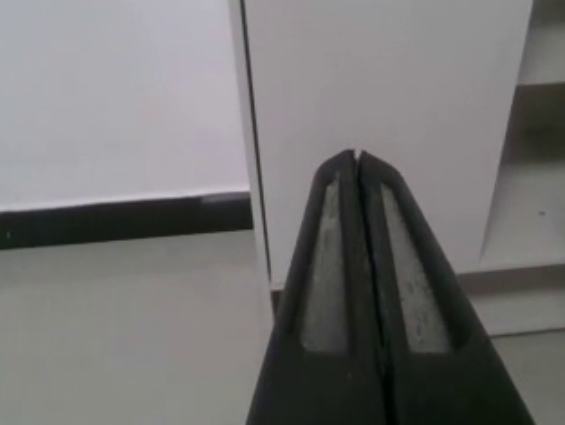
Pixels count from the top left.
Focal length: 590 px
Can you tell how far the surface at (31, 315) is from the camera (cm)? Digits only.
74.1
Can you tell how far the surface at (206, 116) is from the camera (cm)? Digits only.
73.3
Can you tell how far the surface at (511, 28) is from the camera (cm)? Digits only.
44.5
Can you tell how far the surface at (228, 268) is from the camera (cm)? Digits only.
77.9
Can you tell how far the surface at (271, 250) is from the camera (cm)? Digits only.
56.6
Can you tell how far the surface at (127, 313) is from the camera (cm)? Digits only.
73.7
